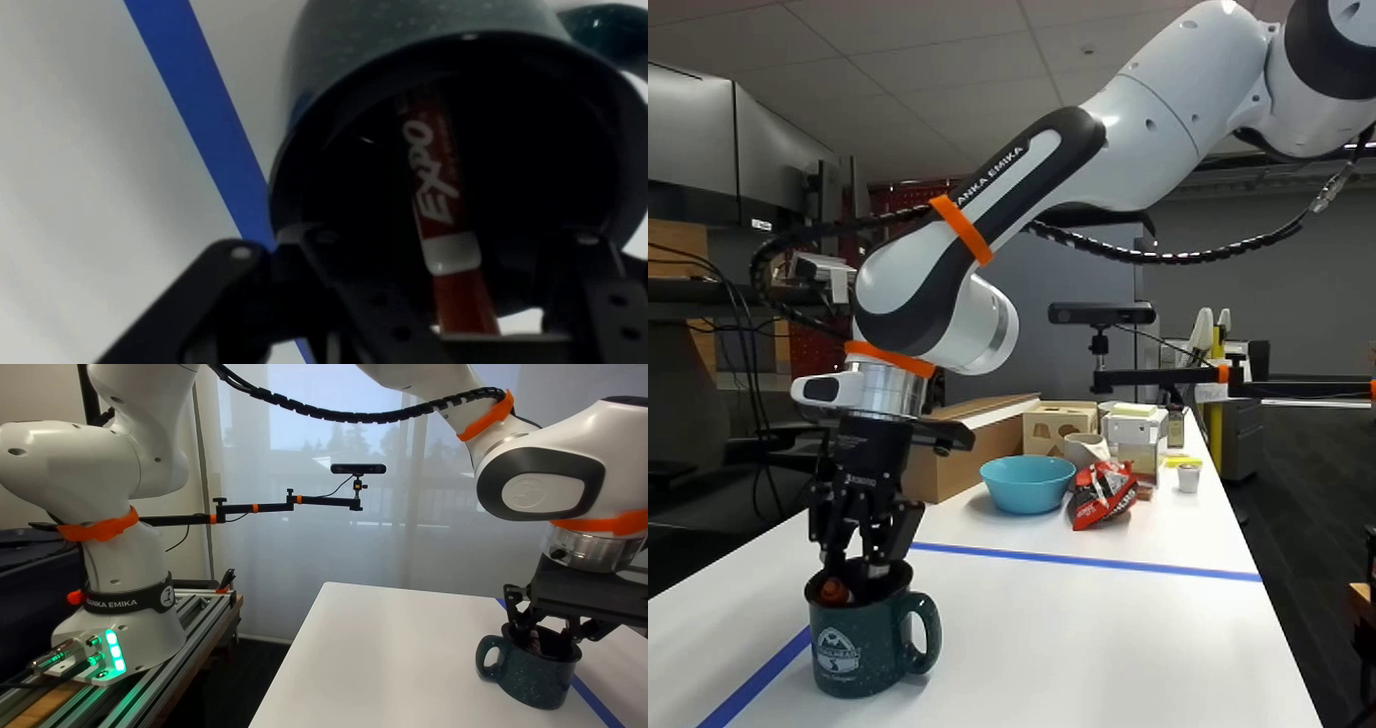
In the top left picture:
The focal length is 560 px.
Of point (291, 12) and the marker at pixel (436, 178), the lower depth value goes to the marker at pixel (436, 178).
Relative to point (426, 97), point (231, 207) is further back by 100 mm.
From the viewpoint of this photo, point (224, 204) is 271 mm away.
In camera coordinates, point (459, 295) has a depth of 166 mm.
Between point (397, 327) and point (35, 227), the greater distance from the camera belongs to point (35, 227).
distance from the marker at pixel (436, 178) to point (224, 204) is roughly 132 mm
